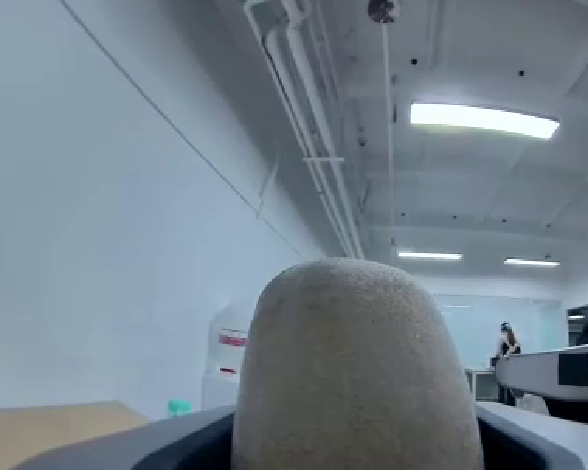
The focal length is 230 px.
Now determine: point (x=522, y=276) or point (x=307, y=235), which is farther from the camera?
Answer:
point (x=522, y=276)
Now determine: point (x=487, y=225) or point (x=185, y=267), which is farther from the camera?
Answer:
point (x=487, y=225)
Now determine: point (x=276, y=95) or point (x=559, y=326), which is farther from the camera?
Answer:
point (x=559, y=326)
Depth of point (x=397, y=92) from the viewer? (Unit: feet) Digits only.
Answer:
9.5
